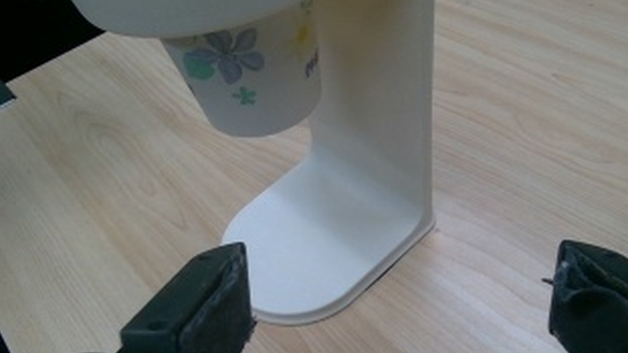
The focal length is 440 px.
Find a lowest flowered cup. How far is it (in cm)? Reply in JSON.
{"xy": [247, 75], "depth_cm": 15.7}
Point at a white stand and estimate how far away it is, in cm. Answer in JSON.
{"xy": [370, 146], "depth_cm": 24.9}
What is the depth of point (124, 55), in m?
0.453
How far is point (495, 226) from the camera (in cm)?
27.6
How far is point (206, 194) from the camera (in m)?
0.321
